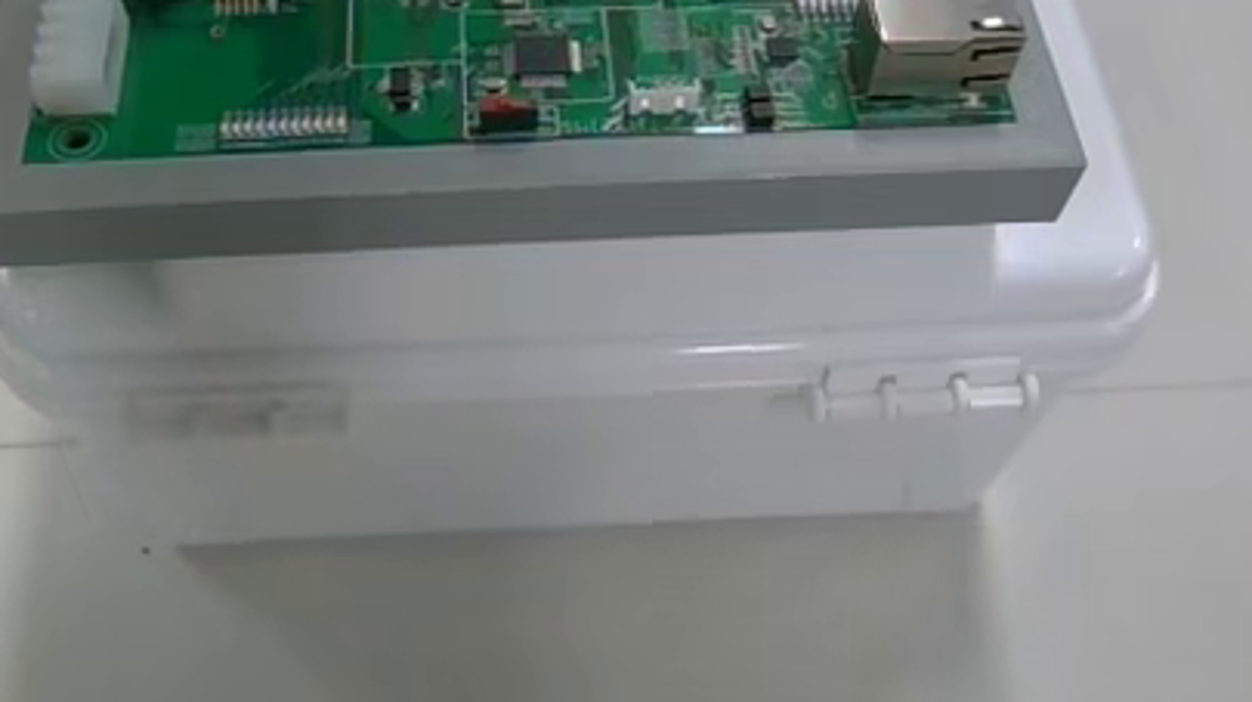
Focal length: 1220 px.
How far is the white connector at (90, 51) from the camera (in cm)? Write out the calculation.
Physical size: about 1.5 cm
Endpoints: (36, 44), (125, 57)
Size in pixels = sqrt((125 - 36)^2 + (57 - 44)^2) = 90 px
Distance = focal length * physical size / size in pixels = 1220 * 1.5 / 90 = 20.3 cm
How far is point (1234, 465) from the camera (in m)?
0.36
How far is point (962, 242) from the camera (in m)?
0.24
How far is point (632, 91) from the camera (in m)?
0.21
